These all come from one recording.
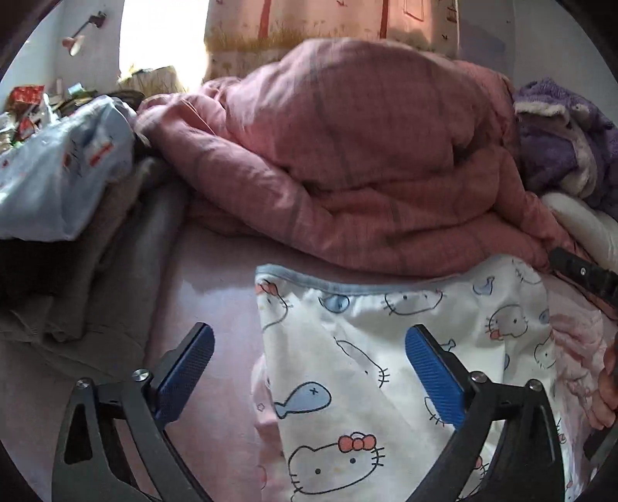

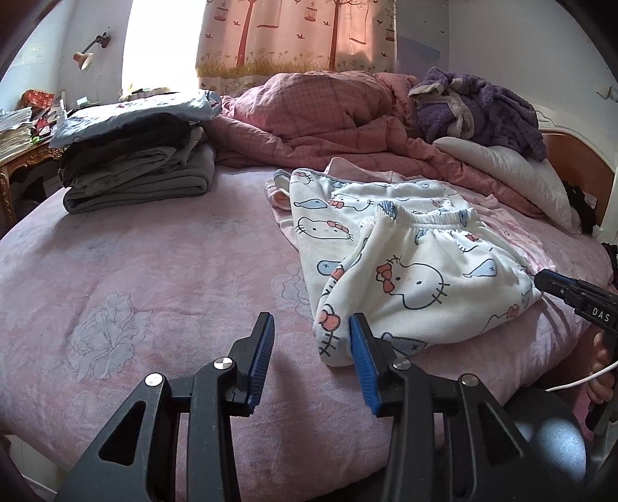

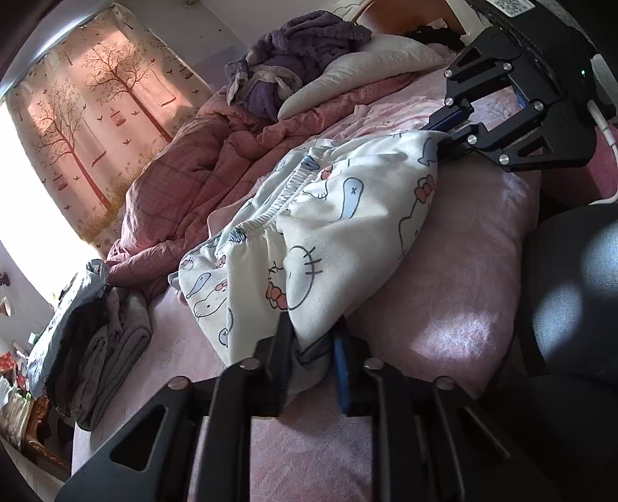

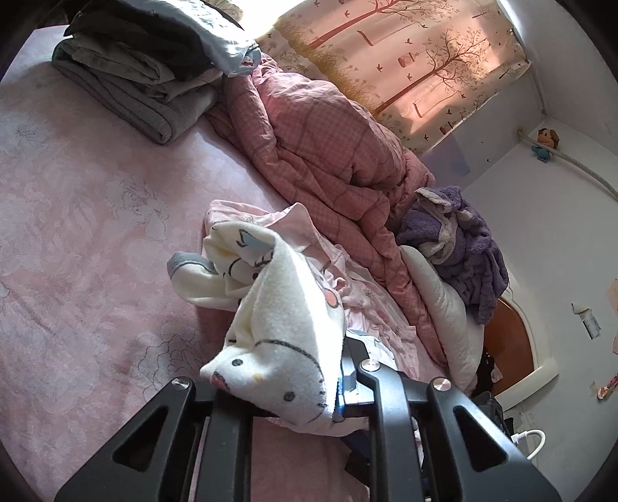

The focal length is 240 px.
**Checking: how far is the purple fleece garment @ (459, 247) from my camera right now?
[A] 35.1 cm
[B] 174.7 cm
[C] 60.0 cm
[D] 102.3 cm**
C

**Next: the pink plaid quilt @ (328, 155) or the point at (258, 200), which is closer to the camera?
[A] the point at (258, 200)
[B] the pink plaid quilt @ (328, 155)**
A

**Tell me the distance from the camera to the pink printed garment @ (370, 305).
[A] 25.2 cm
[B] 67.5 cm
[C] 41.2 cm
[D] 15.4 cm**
C

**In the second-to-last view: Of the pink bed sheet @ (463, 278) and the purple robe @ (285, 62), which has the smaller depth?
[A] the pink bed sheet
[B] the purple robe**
A

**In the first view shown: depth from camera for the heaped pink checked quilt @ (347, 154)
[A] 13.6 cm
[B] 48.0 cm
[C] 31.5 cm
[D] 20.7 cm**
D

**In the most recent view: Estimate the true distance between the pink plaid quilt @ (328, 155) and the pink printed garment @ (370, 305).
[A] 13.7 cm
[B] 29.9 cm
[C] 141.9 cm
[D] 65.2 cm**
B

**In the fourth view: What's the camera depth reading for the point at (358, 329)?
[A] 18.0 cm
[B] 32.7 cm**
B

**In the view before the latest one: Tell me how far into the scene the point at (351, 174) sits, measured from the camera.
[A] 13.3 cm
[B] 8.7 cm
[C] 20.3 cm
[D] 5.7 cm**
A

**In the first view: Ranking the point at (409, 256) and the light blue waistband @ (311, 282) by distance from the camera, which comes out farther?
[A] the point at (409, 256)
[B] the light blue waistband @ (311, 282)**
A

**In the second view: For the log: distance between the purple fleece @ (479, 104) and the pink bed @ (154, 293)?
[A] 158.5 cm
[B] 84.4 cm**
B

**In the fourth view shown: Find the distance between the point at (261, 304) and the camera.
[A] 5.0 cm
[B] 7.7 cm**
B

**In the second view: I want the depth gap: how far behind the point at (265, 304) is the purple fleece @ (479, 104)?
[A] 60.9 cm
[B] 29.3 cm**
B

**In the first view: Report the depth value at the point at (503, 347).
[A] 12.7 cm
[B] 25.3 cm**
A

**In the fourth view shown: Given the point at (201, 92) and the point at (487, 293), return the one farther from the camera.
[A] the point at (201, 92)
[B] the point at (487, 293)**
B

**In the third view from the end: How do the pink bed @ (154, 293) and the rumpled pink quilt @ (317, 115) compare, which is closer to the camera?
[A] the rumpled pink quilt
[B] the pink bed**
B

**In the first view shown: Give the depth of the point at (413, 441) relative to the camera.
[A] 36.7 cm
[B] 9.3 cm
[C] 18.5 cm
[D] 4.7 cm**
B

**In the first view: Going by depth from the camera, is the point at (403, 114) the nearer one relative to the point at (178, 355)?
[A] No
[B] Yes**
A

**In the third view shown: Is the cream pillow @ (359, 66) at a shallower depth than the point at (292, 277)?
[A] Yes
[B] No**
B

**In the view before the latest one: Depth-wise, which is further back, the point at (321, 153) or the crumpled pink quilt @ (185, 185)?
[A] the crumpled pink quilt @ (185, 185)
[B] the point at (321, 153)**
A

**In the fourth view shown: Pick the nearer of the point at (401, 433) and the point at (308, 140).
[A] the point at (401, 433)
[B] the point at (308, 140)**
A

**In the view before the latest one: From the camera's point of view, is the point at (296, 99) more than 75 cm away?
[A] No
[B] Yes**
A

